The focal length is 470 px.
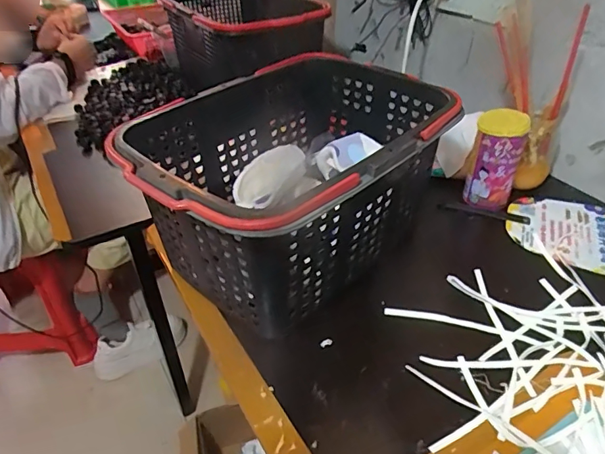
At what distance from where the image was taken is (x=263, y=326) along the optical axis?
0.493 meters

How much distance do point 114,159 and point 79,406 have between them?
43.96 inches

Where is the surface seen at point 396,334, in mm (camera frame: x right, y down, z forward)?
(101, 115, 499)

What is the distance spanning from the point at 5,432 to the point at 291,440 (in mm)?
1280

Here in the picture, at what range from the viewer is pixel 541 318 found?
0.509 meters

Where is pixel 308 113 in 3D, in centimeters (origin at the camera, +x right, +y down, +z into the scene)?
(0.8, -16.4, 68.0)

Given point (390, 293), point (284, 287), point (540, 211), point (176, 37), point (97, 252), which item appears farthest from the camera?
point (97, 252)

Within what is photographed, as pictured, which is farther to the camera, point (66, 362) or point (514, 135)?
point (66, 362)

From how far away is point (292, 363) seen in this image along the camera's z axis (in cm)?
47.7

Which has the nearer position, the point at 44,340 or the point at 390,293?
the point at 390,293

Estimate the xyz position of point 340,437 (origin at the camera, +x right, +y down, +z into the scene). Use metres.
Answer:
(0.034, 0.185, 0.411)

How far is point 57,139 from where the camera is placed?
89.7cm

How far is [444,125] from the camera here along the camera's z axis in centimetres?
51.9

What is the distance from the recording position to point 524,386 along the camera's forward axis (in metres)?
0.438

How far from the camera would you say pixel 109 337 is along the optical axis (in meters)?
1.318

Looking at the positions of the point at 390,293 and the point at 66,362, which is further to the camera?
the point at 66,362

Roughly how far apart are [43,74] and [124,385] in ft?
2.730

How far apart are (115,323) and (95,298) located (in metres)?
0.088

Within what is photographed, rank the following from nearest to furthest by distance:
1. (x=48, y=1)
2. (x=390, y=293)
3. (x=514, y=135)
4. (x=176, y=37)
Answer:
(x=390, y=293)
(x=514, y=135)
(x=176, y=37)
(x=48, y=1)

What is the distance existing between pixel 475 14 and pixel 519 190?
0.312 meters

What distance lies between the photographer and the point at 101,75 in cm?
115.8

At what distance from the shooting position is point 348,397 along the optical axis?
443mm

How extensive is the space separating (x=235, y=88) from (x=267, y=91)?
48 mm
